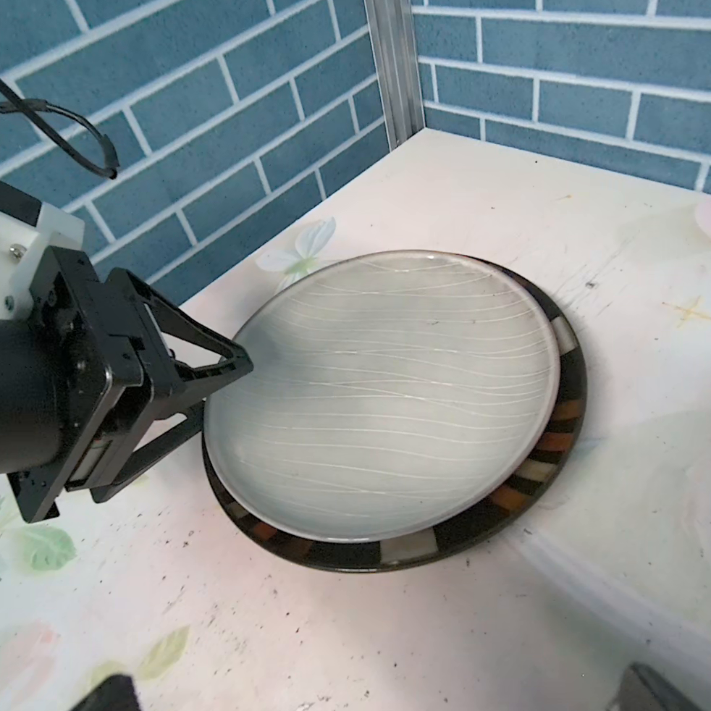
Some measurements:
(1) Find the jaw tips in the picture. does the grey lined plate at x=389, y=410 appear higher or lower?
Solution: higher
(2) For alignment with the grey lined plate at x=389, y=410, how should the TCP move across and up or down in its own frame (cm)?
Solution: right by 1.4, down by 3.5
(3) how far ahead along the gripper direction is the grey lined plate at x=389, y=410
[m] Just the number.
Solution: 0.187
